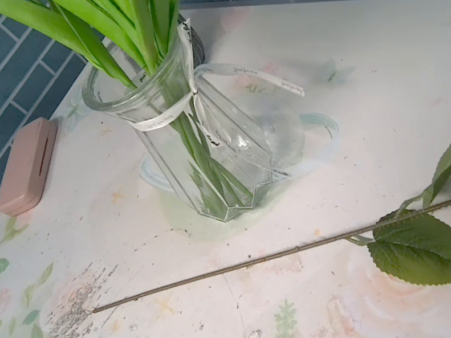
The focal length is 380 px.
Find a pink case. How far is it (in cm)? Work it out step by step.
Location: (33, 142)
Edges: (14, 216), (41, 118)
Span in the image = √((41 - 14)² + (216 - 118)²) = 102 px
Real span ≈ 16.0 cm
Distance from the camera = focal length · real span / span in the image = 380 · 16.0 / 102 = 59.6 cm
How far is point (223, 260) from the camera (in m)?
0.403
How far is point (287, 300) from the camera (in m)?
0.355
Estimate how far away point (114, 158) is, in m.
0.567
